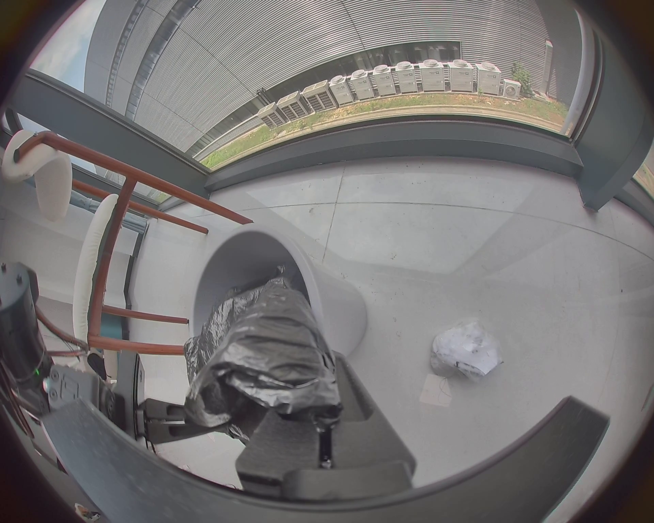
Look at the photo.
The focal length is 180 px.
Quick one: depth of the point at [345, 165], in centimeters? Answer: 45.6 cm
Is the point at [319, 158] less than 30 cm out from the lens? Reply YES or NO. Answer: NO
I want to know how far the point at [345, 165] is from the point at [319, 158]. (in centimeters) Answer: 8.4 cm
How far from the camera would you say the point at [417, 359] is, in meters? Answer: 0.279 m
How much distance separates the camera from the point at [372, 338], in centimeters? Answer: 32.6 cm
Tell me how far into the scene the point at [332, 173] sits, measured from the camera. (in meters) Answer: 0.469 m
